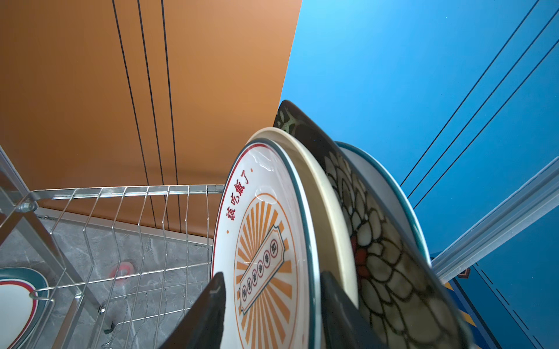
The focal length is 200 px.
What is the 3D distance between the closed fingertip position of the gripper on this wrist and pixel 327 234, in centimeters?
3.5

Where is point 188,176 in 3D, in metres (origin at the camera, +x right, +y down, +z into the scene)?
(-0.202, 0.017, 0.473)

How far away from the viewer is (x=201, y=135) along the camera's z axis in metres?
0.410

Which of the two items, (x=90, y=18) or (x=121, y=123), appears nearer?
(x=90, y=18)

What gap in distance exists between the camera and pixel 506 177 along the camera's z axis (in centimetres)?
43.5

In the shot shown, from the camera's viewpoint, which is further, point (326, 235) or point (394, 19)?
point (394, 19)

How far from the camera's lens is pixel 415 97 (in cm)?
35.1

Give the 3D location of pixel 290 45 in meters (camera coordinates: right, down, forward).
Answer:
(0.028, -0.185, 0.315)

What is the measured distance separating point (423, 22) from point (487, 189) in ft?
1.333

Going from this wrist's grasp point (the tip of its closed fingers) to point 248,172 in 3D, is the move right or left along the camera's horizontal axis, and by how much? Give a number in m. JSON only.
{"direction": "left", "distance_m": 0.024}

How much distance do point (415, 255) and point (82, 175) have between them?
0.665 m

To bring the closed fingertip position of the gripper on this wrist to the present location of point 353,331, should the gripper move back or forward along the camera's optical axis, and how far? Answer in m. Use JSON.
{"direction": "back", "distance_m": 0.034}

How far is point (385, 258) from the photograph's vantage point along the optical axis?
96mm

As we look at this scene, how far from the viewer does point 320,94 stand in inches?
13.98

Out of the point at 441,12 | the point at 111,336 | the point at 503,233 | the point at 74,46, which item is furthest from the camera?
the point at 503,233

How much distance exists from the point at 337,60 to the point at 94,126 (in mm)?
493

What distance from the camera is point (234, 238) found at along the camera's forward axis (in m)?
0.228

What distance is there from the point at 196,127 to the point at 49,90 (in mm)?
275

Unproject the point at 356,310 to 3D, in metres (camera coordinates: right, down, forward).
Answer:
(0.029, 0.046, 0.068)

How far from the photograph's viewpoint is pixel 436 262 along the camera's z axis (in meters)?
0.599

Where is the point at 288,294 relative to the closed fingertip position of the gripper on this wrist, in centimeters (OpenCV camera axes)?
(1.2, 2.9, 3.7)

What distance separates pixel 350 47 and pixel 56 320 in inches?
27.84

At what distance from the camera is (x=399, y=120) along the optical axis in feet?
1.231

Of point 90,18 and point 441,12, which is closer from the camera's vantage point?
point 441,12

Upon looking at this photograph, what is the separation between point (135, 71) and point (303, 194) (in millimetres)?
393

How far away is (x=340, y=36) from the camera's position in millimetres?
305

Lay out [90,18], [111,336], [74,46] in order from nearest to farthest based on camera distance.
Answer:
[90,18]
[74,46]
[111,336]
